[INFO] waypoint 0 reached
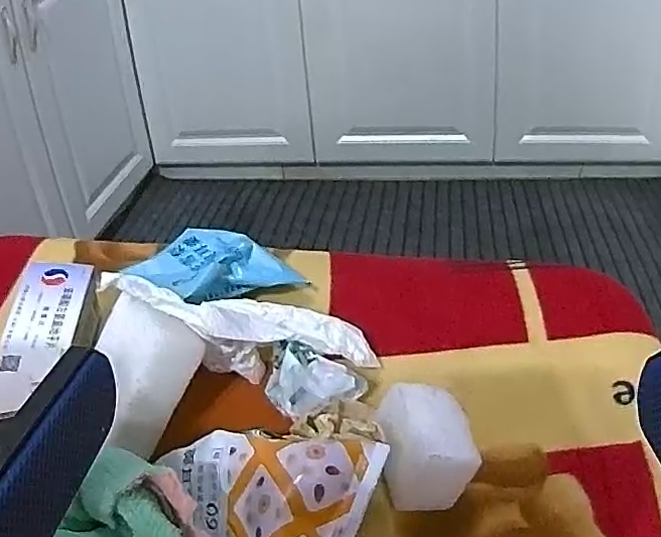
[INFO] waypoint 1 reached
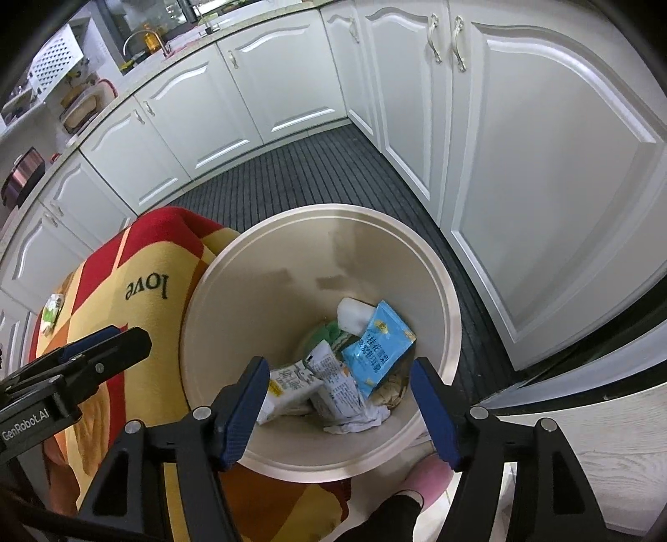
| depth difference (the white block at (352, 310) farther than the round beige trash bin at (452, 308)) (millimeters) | 203 |
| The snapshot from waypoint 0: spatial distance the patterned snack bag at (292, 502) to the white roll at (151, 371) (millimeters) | 102 |
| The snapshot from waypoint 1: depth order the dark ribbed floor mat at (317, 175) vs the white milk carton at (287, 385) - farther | dark ribbed floor mat |
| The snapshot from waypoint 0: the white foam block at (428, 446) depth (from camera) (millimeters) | 266 |
